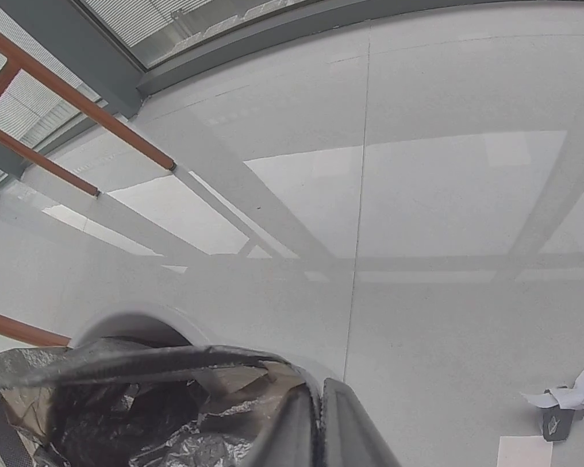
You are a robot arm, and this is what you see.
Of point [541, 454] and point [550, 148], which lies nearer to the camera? point [541, 454]
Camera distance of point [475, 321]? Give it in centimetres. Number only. 27.3
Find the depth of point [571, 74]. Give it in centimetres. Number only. 30.3
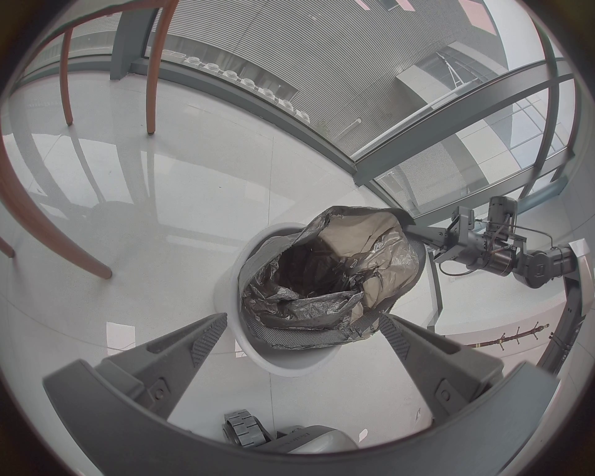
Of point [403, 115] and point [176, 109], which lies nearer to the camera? point [176, 109]
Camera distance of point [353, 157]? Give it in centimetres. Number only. 89.4
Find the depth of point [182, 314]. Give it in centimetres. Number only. 27.8
